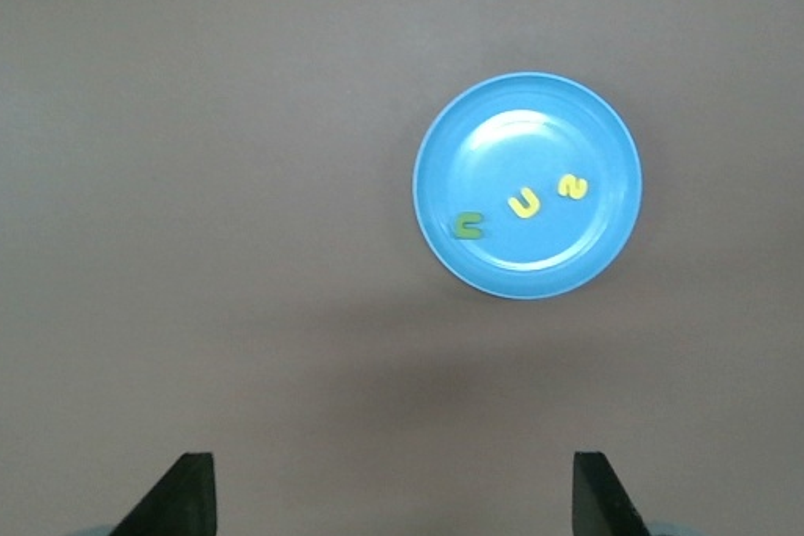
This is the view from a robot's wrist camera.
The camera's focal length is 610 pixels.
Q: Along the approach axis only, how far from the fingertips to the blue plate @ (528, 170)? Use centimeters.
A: around 38.8 centimeters
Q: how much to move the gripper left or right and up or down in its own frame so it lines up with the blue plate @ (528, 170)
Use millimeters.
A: right 94 millimeters / up 87 millimeters
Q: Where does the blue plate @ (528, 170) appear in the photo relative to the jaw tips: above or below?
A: above
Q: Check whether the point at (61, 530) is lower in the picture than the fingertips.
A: yes
